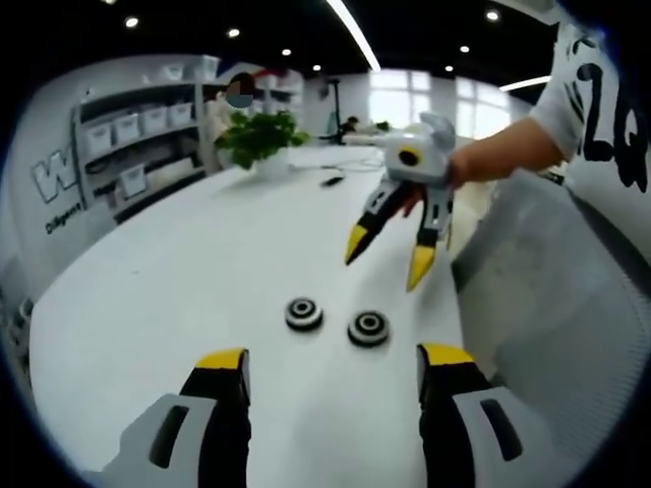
Depth ordering question: the wheels at (303, 314) in front of point (352, 215) relative to the camera?
(A) Yes
(B) No
(A)
Find the distance between point (288, 66) and the camera.
(A) 154.8 cm
(B) 74.4 cm
(C) 321.9 cm
(C)
i need the depth for point (275, 422)
(A) 8.1 cm
(B) 24.2 cm
(C) 14.0 cm
(D) 4.7 cm
(C)
is point (382, 336) more distant from the lens than point (334, 402)
(A) Yes
(B) No
(A)
What's the depth to point (276, 250)?
(A) 37.6 cm
(B) 57.7 cm
(A)
Depth reading at point (260, 185)?
(A) 78.1 cm
(B) 276.8 cm
(C) 147.0 cm
(A)
Distance from point (334, 402) to the wheels at (303, 314)?
(A) 21.6 cm
(B) 10.0 cm
(C) 4.6 cm
(B)
